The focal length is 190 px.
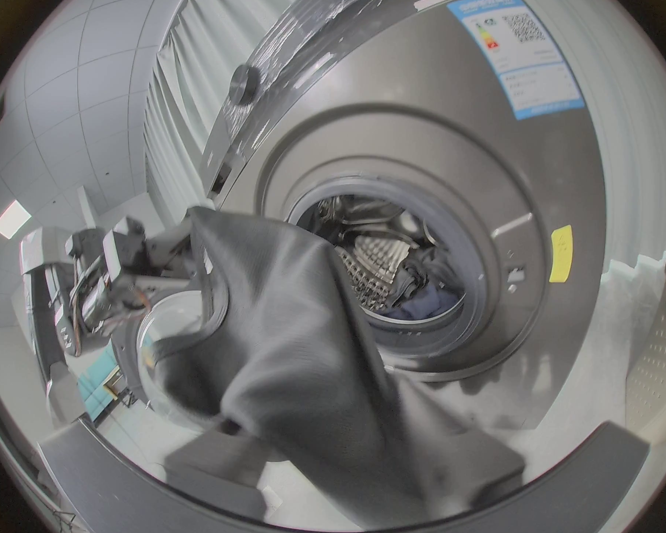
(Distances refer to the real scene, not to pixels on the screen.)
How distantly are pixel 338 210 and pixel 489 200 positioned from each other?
48.9 cm

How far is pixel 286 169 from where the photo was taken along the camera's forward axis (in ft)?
0.795

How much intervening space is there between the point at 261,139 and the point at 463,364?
449mm

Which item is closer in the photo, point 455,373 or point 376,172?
point 376,172

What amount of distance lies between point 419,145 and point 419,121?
0.071 ft

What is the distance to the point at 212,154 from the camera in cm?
30.2

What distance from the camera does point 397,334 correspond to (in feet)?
1.181

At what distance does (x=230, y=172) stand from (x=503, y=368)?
54.8 centimetres

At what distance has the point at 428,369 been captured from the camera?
30.0cm

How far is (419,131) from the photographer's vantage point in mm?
134

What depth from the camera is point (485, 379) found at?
22.5cm

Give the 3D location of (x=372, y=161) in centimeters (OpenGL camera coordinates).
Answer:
(3.9, 10.7, -17.8)

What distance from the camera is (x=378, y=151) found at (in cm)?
16.7

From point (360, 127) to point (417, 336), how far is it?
33.8 centimetres

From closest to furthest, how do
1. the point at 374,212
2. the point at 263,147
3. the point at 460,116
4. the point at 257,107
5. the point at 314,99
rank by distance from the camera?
the point at 460,116 → the point at 314,99 → the point at 257,107 → the point at 263,147 → the point at 374,212

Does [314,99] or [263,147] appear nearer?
[314,99]

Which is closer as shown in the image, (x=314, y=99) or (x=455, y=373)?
(x=314, y=99)

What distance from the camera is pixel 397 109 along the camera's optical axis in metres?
0.130

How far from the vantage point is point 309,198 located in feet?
0.793

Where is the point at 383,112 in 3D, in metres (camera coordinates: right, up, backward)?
(0.043, 0.138, -0.138)

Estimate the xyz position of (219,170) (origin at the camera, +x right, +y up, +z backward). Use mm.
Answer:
(-210, 179, -302)

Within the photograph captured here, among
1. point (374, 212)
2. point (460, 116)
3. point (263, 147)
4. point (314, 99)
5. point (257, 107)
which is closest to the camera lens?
point (460, 116)

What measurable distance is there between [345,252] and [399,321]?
12.87 inches
